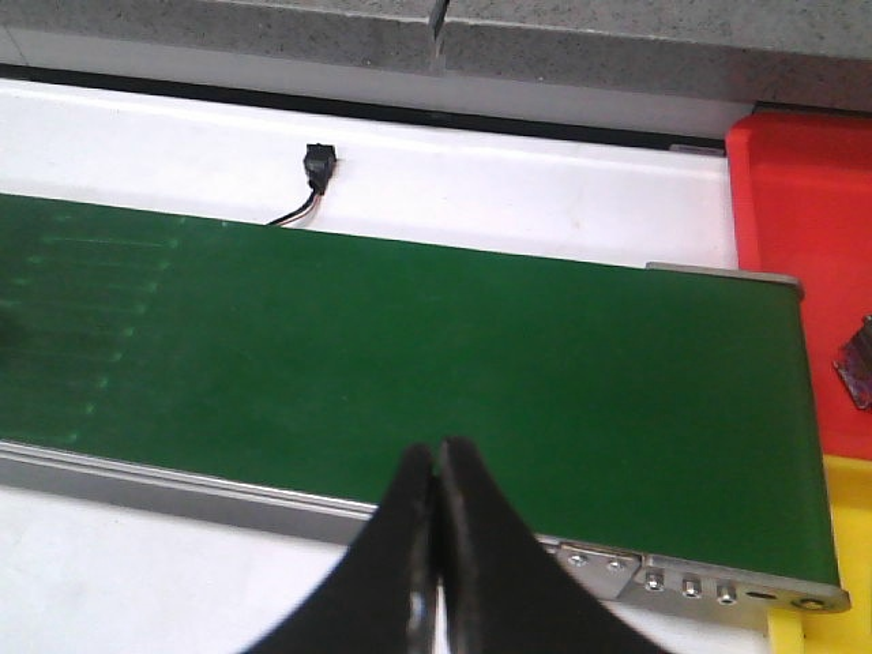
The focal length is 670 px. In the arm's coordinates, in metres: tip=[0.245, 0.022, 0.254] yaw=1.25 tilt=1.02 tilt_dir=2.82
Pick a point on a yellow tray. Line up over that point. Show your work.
Yellow tray: pixel (795, 632)
Spot straight below the gripper: below the image
Error right in the image ≈ 0.150 m
Error up in the image ≈ 0.022 m
Image right, in the arm's axes = (cos(yaw), sin(yaw)) = (cos(1.25), sin(1.25)) = (0.315, 0.949)
Image up, in the arm's axes = (-sin(yaw), cos(yaw)) = (-0.949, 0.315)
Move = error right × image right + error up × image up = 0.150 × (0.315, 0.949) + 0.022 × (-0.949, 0.315) = (0.026, 0.149) m
Target = tip + move = (0.245, 0.022) + (0.026, 0.149) = (0.271, 0.171) m
Distance to move = √(0.026² + 0.149²) = 0.151 m
Lined up before the move (within 0.02 m)? 0.151 ≥ 0.02, so no
